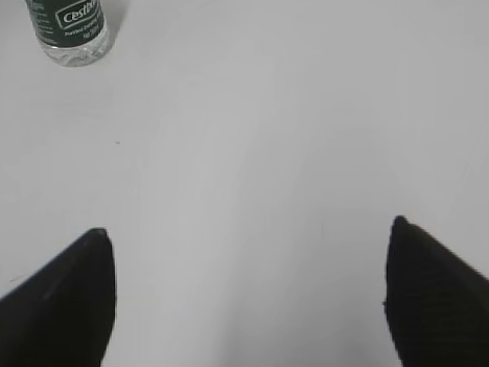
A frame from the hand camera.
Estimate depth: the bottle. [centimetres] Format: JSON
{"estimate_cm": 39.0}
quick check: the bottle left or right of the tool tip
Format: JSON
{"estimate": "left"}
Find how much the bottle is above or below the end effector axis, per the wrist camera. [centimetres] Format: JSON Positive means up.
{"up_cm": 1.4}
